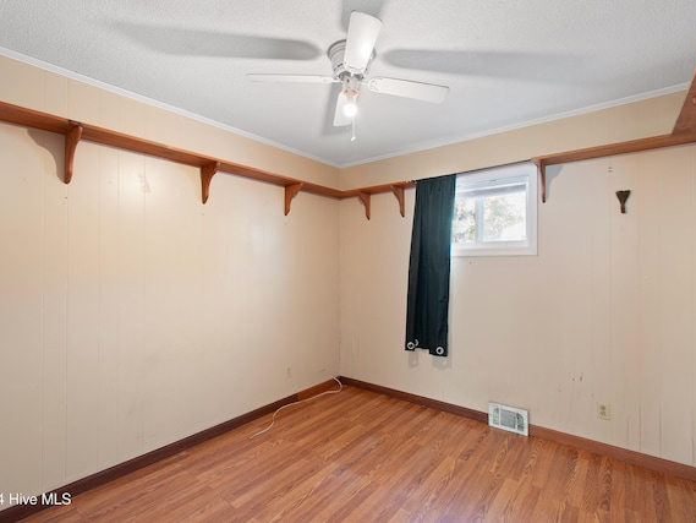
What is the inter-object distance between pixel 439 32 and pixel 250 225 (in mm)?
2043

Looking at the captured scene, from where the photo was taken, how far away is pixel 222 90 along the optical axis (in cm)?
224

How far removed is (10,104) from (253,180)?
157cm

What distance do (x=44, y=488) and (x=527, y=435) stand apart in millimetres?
3181

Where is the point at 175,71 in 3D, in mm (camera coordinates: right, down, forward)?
(-1027, -1129, 2028)

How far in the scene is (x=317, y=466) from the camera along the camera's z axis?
2.29 m

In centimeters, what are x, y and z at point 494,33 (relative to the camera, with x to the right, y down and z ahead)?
(72, -112, 167)

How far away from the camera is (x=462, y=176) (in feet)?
9.96

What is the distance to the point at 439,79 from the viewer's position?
2096 mm

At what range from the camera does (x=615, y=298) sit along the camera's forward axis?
7.67 feet

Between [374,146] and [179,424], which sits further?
[374,146]

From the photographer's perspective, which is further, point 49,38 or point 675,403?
point 675,403

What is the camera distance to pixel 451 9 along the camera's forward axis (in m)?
1.50

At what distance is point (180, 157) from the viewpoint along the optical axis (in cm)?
245

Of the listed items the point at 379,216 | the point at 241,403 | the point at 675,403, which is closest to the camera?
the point at 675,403

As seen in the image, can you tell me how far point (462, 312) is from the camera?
3.01 metres

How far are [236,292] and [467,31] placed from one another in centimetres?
241

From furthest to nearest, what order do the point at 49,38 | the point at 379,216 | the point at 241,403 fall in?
the point at 379,216 > the point at 241,403 > the point at 49,38

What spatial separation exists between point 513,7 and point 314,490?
271cm

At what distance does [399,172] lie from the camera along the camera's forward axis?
3.43 meters

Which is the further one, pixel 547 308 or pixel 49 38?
pixel 547 308

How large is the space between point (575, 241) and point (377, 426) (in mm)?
2125

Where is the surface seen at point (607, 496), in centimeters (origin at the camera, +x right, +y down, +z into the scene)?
(150, 135, 195)
